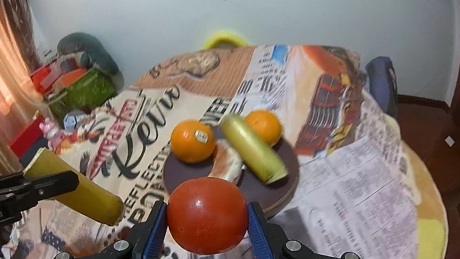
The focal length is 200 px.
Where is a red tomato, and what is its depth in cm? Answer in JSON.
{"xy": [206, 209], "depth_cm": 9.9}
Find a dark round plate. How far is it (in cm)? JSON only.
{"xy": [272, 197], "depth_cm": 23.3}
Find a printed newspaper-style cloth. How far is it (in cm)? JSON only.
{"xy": [365, 197], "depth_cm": 19.8}
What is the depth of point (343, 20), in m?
0.820
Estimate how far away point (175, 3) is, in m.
1.031
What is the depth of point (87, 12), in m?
1.110
